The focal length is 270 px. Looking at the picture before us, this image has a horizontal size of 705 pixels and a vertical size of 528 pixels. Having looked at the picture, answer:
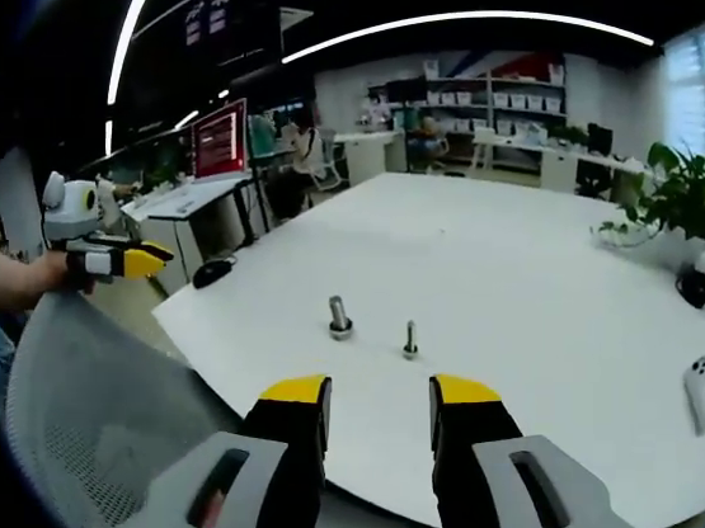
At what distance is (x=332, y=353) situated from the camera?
367 mm

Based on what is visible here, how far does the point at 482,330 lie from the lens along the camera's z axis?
0.356m

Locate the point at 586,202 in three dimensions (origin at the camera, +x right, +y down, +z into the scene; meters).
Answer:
(0.915, -0.243, 0.741)

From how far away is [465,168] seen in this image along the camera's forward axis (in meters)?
4.462

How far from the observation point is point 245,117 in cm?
66.7

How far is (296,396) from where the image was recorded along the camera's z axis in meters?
0.087

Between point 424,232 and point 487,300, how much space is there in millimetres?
286

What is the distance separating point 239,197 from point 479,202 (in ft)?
2.759

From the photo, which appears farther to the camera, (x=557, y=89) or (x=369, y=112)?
(x=369, y=112)

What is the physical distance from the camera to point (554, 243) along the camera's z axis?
1.732ft

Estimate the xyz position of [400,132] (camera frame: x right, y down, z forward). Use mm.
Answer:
(760, -2131, 3942)

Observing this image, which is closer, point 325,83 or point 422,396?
point 422,396

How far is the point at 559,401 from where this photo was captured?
221 millimetres

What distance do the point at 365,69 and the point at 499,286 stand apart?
6.476m

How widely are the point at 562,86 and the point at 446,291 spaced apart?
554.7cm

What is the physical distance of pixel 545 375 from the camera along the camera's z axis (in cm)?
26.1

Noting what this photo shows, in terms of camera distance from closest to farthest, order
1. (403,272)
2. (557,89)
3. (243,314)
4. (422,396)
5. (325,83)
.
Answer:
1. (422,396)
2. (243,314)
3. (403,272)
4. (557,89)
5. (325,83)

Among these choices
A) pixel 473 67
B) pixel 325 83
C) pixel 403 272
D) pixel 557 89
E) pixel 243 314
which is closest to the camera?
pixel 243 314

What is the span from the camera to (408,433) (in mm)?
246

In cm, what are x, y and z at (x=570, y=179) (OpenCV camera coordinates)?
(227.3, -88.9, 202.7)

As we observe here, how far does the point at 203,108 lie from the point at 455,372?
5.775 metres

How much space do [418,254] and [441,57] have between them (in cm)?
592.6

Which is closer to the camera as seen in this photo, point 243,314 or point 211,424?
point 211,424
